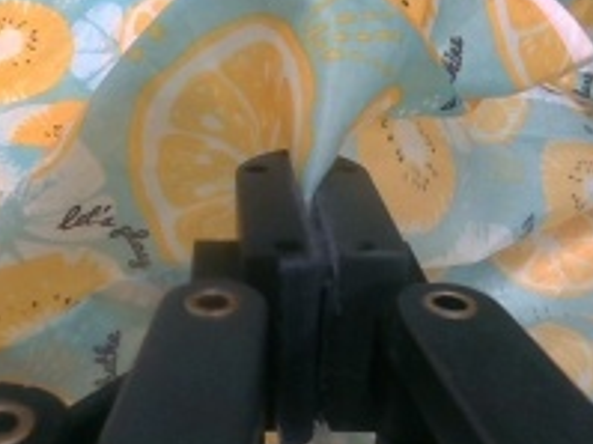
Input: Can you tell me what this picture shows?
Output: A black robotic gripper is pinching a fold of light blue cloth printed with orange and yellow fruit slices and bits of handwritten-style lettering.
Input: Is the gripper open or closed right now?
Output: Closed, pinching some cloth
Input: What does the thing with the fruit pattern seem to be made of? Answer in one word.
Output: Fabric
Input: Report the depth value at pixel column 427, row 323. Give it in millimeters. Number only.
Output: 78
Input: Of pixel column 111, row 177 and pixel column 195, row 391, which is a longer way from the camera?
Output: pixel column 111, row 177
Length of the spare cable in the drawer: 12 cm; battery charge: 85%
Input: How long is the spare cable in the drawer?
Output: 12 cm
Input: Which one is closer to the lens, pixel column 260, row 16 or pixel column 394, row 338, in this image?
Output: pixel column 394, row 338
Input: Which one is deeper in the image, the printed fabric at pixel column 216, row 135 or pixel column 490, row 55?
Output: pixel column 490, row 55
